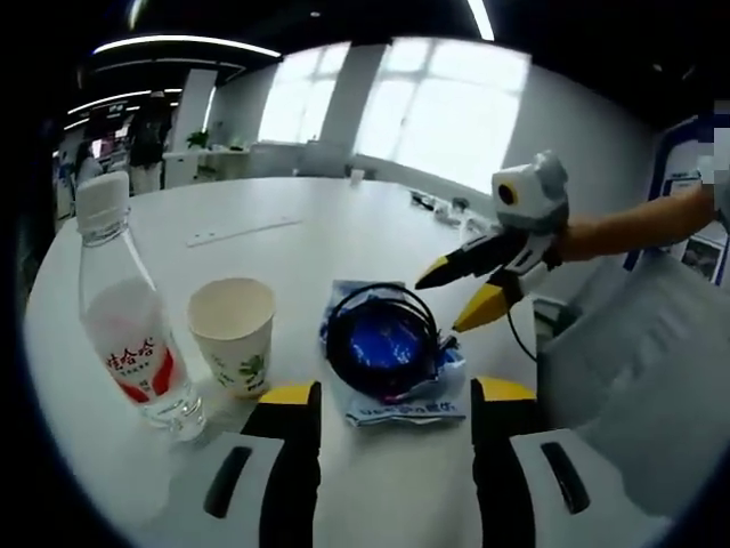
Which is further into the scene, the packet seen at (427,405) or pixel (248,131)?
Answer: pixel (248,131)
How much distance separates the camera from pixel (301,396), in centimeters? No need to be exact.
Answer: 9 cm
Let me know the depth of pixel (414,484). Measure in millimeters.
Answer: 135 mm
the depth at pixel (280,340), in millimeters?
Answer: 229 mm
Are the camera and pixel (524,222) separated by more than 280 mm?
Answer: no
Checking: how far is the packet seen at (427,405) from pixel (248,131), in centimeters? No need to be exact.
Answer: 495 cm
